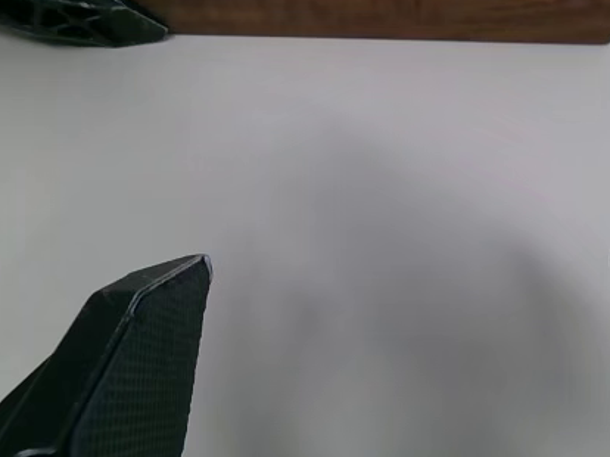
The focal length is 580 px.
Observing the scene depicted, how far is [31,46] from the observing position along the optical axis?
8.08 inches

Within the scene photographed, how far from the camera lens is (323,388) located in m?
0.142

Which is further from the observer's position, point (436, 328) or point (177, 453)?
point (436, 328)

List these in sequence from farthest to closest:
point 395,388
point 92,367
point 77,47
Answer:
point 77,47
point 395,388
point 92,367

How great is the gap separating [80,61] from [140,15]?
2.6cm

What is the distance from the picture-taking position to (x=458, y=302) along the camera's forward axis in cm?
15.6

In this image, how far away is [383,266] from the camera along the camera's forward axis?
16.3cm

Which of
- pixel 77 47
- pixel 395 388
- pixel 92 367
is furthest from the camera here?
pixel 77 47

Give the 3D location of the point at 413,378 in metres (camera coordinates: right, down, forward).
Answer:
(0.027, 0.038, 0.144)

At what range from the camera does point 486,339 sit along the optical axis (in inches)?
5.84

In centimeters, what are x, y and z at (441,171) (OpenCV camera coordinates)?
(4.4, -1.8, 18.5)

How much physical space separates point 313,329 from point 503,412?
0.167 feet

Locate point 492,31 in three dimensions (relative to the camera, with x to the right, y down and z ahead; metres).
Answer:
(0.075, -0.079, 0.228)

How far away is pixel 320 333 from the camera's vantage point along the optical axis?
15.0 centimetres

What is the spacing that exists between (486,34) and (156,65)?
0.417 ft

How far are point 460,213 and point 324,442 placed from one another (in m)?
0.080

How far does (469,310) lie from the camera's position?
15.4cm

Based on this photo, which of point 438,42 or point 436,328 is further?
point 438,42

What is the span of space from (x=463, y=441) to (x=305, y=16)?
0.155m

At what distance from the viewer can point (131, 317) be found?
7.2 cm

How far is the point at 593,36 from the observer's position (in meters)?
0.234

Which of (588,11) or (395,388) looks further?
(588,11)
